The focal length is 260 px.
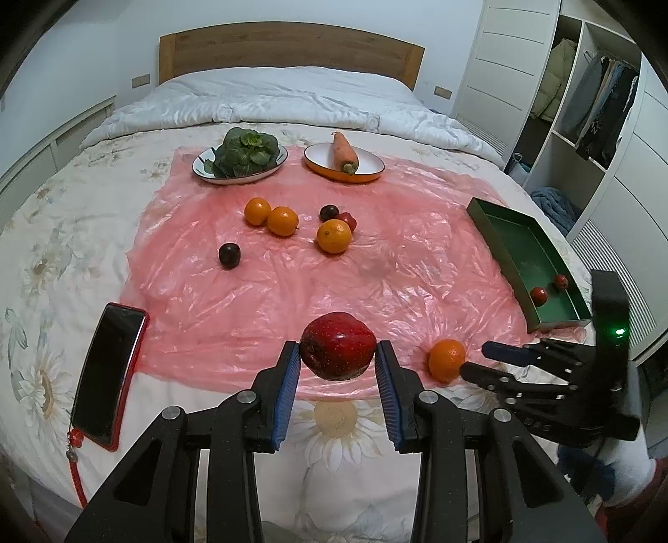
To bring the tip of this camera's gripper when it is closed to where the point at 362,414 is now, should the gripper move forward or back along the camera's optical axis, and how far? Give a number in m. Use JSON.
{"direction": "forward", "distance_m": 0.074}

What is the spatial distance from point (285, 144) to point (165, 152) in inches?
12.24

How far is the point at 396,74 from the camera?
1.345 metres

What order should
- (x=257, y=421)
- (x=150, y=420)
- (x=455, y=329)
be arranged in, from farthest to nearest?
(x=455, y=329)
(x=150, y=420)
(x=257, y=421)

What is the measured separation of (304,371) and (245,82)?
4.379 ft

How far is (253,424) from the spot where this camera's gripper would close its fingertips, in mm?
70

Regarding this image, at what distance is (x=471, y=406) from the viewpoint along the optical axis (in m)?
0.221

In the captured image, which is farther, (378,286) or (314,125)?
(314,125)

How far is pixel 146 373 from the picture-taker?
0.611 feet

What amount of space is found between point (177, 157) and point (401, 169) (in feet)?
1.684

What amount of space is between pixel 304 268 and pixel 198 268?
0.126m

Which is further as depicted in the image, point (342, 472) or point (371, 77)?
point (371, 77)

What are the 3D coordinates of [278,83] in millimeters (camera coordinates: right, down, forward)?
(-278, -969, 953)

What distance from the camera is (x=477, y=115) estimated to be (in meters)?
1.442

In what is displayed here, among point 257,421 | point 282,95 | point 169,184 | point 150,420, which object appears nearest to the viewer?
point 257,421

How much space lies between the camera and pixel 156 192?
35.6cm

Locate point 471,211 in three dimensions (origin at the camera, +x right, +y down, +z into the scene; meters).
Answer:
(0.277, -0.143, 0.457)

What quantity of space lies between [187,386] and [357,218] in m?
0.319

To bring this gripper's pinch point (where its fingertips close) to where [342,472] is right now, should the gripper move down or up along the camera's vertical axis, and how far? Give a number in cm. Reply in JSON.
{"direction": "down", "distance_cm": 12.2}

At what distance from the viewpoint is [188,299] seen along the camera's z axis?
0.242 m

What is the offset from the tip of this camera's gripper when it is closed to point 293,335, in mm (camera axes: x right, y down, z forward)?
(-40, 17, 112)

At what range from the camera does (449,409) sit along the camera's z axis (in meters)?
0.066

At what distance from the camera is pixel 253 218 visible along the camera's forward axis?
32.4 centimetres

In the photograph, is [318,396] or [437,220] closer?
[318,396]

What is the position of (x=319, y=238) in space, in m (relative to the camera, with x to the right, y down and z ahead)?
(-0.020, -0.055, 0.320)

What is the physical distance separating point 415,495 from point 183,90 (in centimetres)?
154.2

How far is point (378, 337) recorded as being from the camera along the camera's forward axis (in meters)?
0.254
